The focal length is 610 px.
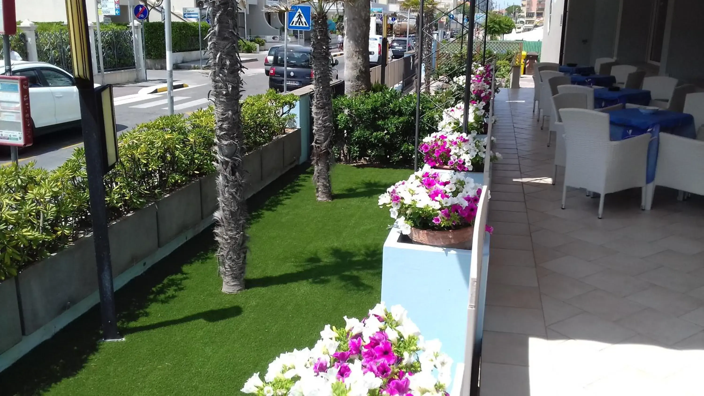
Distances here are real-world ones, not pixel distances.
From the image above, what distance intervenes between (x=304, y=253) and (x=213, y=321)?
59.9 inches

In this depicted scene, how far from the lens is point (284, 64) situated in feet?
62.3

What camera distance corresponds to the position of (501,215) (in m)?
6.48

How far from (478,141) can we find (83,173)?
3482 mm

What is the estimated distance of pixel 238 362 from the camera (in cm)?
393

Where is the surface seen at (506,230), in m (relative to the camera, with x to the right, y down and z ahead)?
(1.53, 0.32, 6.01)

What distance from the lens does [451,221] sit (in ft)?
11.9

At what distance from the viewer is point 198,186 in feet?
20.2

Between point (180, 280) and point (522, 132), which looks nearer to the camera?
point (180, 280)

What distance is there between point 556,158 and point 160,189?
4.54 meters

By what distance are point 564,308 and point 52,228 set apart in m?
3.69

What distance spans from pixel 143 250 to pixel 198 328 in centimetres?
116

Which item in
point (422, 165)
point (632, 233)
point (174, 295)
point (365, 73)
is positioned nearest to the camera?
point (174, 295)

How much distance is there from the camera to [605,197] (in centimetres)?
698

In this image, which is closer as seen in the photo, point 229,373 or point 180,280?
point 229,373

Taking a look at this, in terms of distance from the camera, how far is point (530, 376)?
3637mm

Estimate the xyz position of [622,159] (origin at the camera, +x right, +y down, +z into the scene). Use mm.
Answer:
(2722, -388, 6086)

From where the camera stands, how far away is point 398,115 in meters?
9.40

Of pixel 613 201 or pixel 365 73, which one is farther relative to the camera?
pixel 365 73

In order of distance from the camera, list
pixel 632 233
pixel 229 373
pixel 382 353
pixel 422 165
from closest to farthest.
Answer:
pixel 382 353
pixel 229 373
pixel 632 233
pixel 422 165

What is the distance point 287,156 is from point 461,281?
565cm

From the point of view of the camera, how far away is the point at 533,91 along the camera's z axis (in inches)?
712

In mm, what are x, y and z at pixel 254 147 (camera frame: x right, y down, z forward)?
(-1252, -653, 7781)
